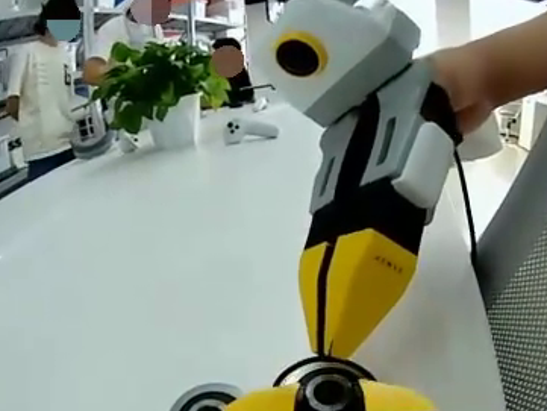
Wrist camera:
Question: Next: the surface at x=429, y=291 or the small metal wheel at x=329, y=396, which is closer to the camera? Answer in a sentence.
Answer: The nearer one is the small metal wheel at x=329, y=396.

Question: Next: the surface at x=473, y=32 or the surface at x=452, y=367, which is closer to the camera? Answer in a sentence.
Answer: The nearer one is the surface at x=452, y=367.

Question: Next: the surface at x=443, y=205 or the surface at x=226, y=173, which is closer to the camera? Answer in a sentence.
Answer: The nearer one is the surface at x=443, y=205.

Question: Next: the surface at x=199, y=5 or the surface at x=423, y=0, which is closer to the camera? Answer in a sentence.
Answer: The nearer one is the surface at x=199, y=5.

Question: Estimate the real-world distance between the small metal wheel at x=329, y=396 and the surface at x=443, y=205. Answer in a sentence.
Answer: I'd say 26.2 centimetres.

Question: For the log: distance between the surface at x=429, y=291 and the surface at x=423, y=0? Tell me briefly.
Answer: Somewhere around 593.0 centimetres.

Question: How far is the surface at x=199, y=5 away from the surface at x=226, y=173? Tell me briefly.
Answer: Close to 386.5 centimetres.

